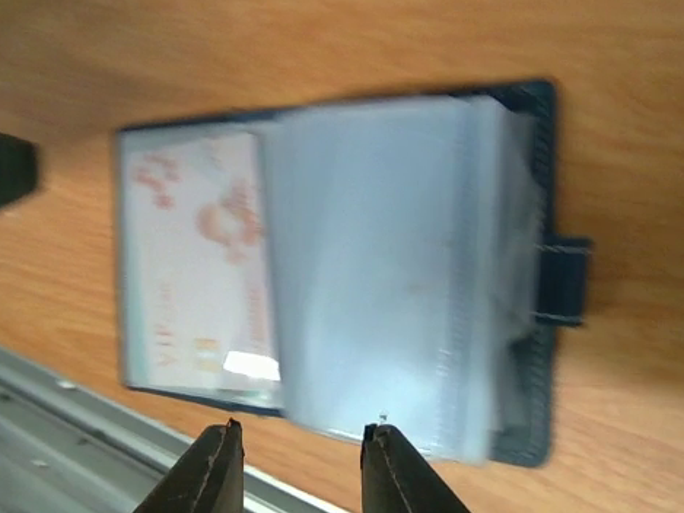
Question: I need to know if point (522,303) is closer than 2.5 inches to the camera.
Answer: Nope

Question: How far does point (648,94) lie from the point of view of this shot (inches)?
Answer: 5.6 inches

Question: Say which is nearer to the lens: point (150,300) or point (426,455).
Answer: Point (426,455)

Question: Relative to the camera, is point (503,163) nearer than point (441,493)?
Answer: Nope

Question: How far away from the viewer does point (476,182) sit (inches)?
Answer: 5.8 inches

